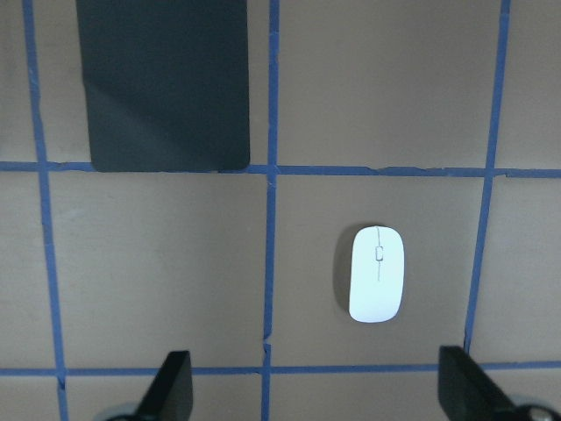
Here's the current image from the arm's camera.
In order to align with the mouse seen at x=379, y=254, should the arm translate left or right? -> Right
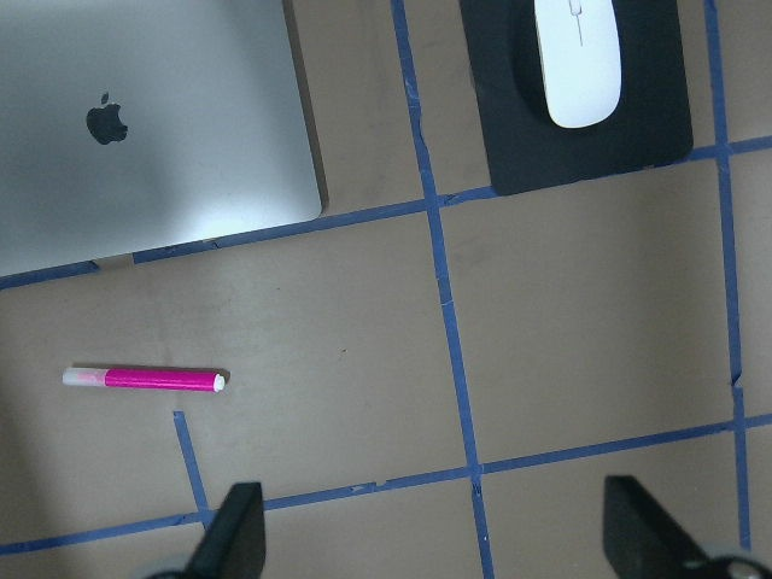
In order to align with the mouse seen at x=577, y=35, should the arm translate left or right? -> Right
